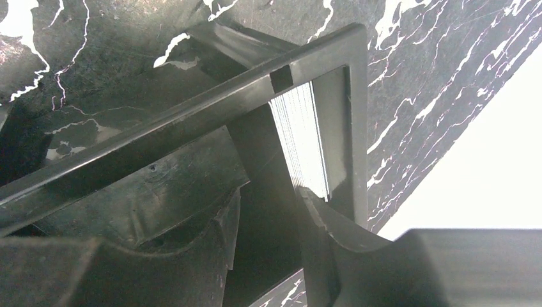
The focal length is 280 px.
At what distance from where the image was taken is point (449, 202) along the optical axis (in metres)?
0.365

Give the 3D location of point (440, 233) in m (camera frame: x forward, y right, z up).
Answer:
(0.034, 0.021, -0.009)

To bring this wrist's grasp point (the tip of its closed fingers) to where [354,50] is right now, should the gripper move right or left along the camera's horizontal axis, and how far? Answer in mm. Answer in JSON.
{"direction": "right", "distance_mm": 29}

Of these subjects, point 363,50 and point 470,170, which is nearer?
point 363,50

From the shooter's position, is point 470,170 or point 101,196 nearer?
point 101,196

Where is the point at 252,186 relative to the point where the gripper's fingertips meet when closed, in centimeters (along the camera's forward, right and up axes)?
(4.2, -1.1, -0.2)

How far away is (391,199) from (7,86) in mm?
358

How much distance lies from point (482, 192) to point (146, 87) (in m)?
0.399

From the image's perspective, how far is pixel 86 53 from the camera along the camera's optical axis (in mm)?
119

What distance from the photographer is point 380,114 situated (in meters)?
0.247

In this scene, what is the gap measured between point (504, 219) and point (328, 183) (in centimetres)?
31.5

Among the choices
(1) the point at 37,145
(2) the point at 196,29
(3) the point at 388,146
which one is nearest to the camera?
(1) the point at 37,145

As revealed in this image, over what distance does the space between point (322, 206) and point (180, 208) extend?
112mm

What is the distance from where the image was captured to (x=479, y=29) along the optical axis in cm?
25.8

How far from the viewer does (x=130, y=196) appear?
162 millimetres

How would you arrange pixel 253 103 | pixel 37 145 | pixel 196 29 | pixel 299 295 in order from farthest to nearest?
pixel 299 295
pixel 196 29
pixel 37 145
pixel 253 103

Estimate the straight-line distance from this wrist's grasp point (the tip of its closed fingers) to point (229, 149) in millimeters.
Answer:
48

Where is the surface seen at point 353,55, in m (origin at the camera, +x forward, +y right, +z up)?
(0.092, 0.027, 0.033)

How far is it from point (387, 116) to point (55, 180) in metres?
0.249

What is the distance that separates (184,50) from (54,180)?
95 millimetres

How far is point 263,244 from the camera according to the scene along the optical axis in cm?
15.5

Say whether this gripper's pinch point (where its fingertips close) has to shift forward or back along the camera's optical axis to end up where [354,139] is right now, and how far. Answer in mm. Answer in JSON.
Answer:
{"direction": "back", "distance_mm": 35}

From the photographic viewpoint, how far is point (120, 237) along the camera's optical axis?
17.3 cm

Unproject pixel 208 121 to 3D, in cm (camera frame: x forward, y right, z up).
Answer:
(7.6, -1.7, 1.0)

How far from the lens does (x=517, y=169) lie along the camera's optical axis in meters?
0.331

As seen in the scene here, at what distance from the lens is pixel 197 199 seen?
18.8cm

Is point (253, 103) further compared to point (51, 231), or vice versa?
point (51, 231)
